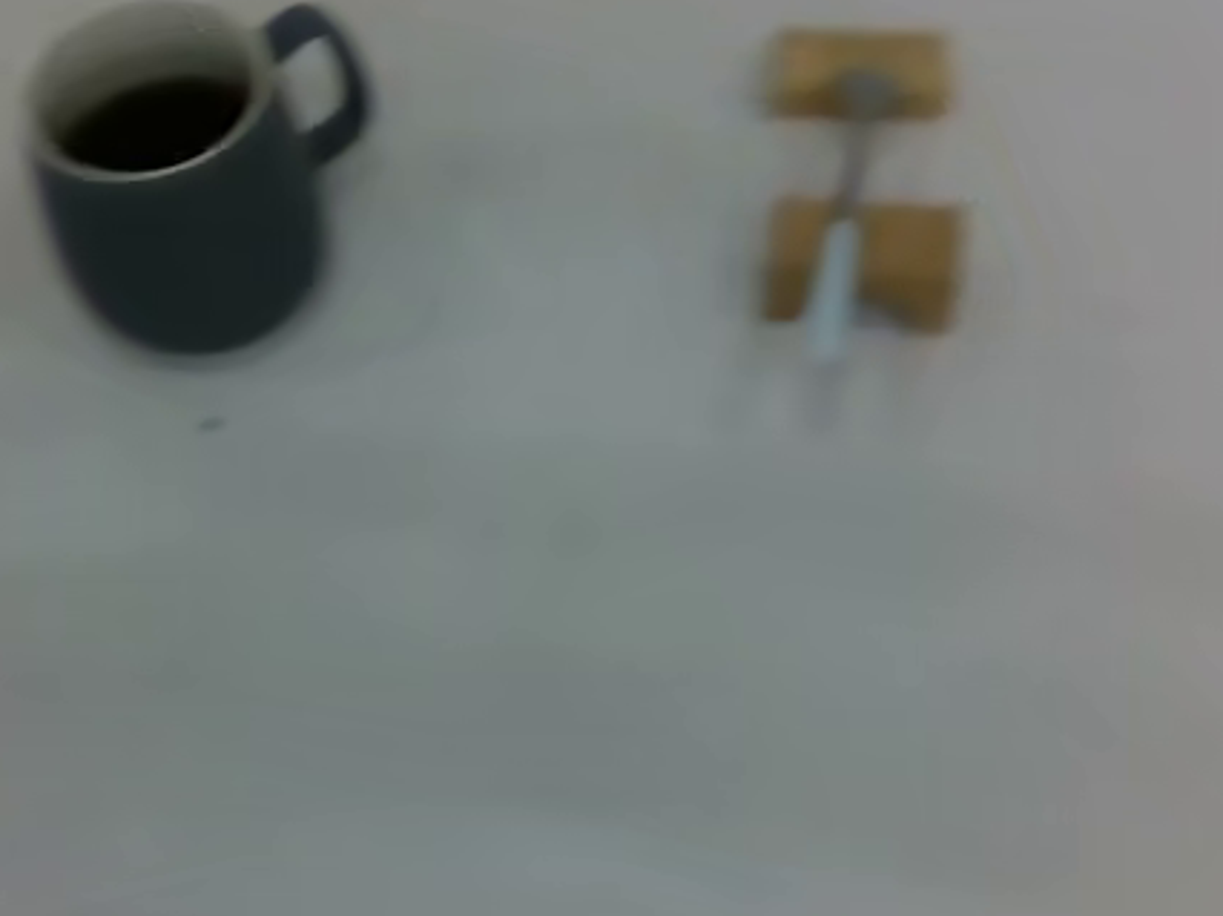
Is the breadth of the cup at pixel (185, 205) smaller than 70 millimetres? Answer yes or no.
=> no
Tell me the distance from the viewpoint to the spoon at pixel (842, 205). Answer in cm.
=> 57.2
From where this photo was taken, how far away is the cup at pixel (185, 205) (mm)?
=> 538
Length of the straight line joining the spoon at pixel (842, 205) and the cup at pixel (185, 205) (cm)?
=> 21.3
